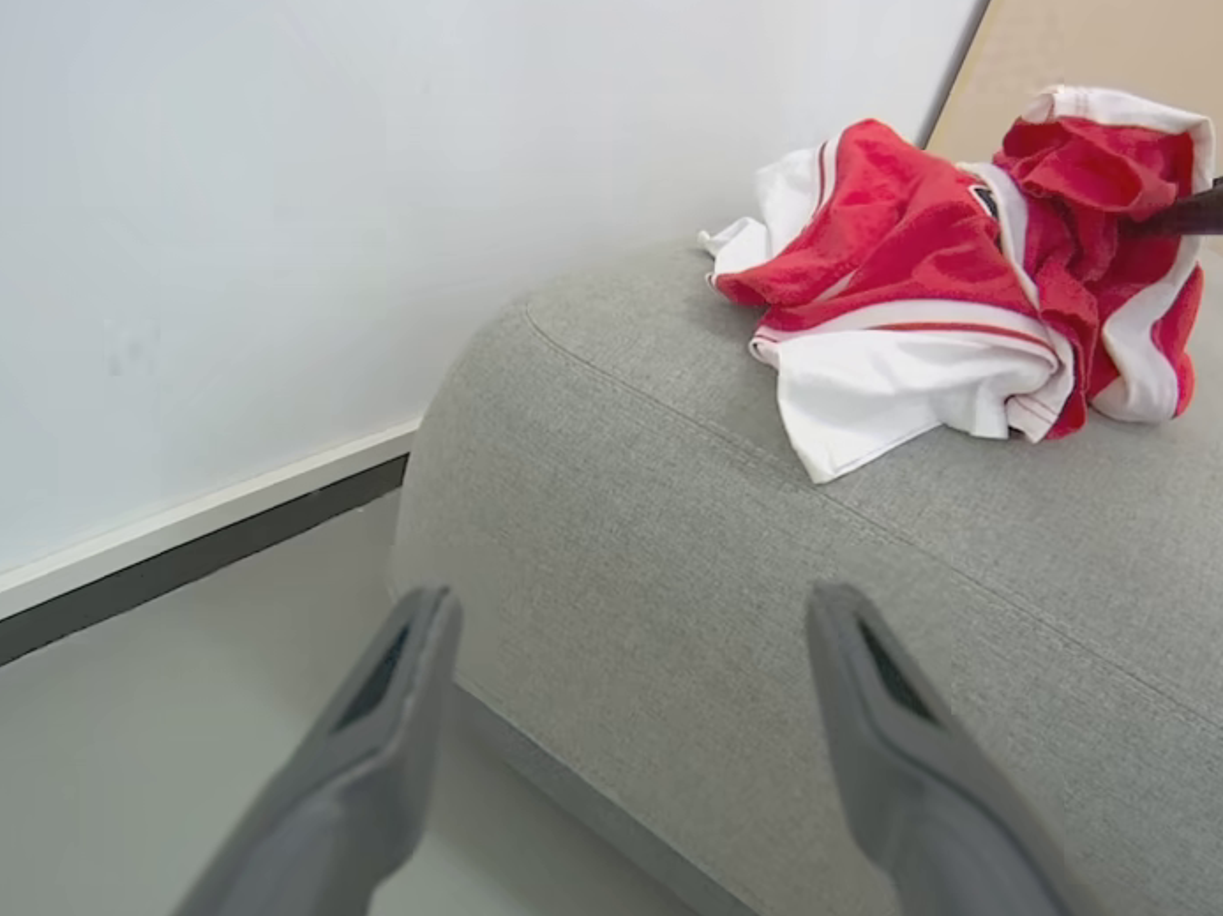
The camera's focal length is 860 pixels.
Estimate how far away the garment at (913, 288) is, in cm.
38.6
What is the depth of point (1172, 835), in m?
0.332
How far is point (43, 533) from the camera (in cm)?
54.8
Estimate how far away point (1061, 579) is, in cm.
36.2
